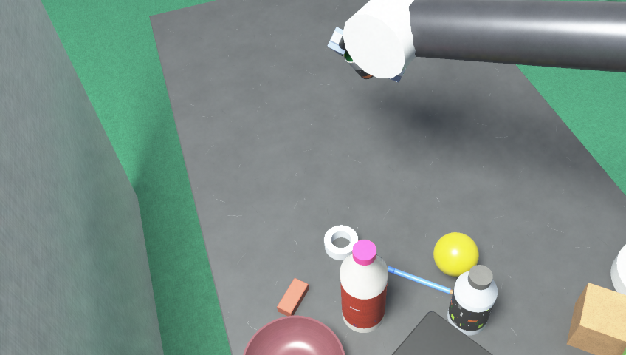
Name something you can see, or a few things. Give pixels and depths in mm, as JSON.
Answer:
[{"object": "ball", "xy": [455, 254], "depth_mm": 852}, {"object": "bottle", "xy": [472, 300], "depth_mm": 770}, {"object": "pen", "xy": [420, 280], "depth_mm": 889}]

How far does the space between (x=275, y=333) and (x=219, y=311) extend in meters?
0.768

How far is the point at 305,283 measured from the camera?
0.887m

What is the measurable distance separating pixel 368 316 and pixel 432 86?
53.5 centimetres

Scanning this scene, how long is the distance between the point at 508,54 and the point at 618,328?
0.395 meters

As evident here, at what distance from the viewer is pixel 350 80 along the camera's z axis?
3.893 feet

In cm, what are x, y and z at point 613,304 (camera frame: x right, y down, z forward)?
(40.3, 17.0, 78.7)

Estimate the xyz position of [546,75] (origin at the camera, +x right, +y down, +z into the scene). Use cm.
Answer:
(82.1, -35.9, 206.0)

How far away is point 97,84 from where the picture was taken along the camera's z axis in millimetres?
2171

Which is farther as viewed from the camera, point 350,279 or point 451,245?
point 451,245

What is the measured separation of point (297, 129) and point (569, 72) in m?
1.356

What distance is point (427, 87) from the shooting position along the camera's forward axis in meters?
1.161

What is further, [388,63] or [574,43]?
[388,63]

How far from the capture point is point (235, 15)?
4.416ft

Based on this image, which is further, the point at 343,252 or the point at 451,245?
the point at 343,252

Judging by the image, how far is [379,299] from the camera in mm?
784

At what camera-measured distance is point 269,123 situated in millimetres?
1125

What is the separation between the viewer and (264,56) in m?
1.250
